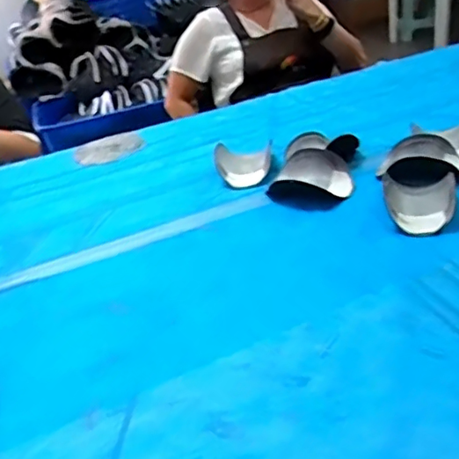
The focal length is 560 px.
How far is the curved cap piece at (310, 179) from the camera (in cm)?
90.6
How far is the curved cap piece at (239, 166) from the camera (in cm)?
99.8
